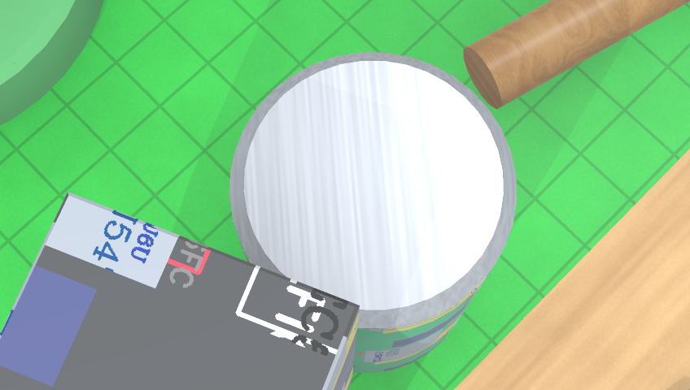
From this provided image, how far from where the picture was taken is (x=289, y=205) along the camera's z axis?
0.924 feet

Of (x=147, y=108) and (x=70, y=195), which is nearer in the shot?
(x=70, y=195)

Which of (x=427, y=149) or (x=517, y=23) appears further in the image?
(x=517, y=23)

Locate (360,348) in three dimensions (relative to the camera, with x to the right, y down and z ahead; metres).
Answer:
(0.004, 0.043, 0.315)

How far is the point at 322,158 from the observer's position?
0.285 meters

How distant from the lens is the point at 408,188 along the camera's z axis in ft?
0.928

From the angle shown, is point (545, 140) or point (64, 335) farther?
point (545, 140)

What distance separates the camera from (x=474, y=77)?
0.401 m

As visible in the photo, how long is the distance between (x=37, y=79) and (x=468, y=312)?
0.170 m

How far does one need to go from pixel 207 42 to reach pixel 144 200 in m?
0.064

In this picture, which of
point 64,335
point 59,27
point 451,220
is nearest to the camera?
point 64,335

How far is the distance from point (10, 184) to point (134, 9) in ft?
0.259

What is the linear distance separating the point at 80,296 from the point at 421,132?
100 mm

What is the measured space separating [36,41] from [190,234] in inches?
3.30

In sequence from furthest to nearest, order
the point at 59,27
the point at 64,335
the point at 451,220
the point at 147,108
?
the point at 147,108, the point at 59,27, the point at 451,220, the point at 64,335

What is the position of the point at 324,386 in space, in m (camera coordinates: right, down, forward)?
(-0.004, 0.039, 0.226)

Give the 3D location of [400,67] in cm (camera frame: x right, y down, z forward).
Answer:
(1.5, -3.3, 29.2)

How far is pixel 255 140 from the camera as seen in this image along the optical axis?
0.286 m

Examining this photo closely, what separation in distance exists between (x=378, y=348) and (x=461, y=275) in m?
0.048

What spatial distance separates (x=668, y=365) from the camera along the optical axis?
38.1 cm

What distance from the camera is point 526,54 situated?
38.3 cm

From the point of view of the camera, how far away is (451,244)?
279mm

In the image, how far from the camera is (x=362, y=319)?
0.276 meters
